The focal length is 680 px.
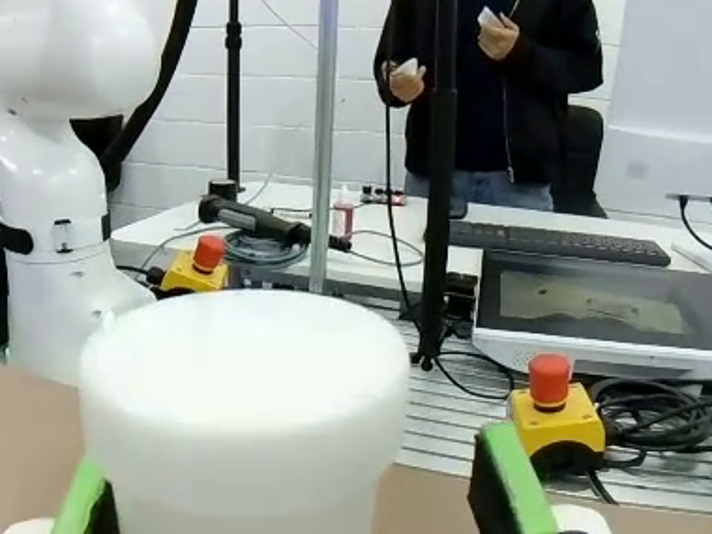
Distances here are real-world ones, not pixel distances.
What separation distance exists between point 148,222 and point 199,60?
5.748 feet

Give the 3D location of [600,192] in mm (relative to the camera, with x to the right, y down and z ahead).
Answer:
(397, -120, 1047)

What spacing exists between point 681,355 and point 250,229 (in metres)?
0.659

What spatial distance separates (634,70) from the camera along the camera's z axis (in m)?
0.972

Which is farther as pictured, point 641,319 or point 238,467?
point 641,319

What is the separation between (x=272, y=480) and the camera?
9.8 cm

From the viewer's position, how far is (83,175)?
0.626 m

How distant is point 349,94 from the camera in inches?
102.05

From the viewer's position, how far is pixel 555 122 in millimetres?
1489

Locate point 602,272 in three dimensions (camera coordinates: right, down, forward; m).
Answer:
(0.375, 0.009, 0.987)

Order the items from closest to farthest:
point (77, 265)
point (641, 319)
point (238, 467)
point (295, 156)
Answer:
point (238, 467) → point (77, 265) → point (641, 319) → point (295, 156)

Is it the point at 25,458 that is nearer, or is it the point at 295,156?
the point at 25,458

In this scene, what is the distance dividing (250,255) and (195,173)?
1.999 metres

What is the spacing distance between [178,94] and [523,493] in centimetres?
288.1

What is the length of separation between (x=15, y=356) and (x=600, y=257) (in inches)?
34.36

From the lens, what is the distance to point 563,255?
1073 mm

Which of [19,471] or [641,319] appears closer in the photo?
[19,471]

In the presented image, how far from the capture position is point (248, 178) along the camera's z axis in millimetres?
2815

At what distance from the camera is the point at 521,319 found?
2.601ft

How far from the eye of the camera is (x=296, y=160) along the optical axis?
107.82 inches

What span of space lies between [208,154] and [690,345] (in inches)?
94.89

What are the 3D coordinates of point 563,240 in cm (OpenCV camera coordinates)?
(35.4, -4.4, 112.1)

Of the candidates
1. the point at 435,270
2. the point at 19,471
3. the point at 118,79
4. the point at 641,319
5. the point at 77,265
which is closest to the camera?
the point at 19,471
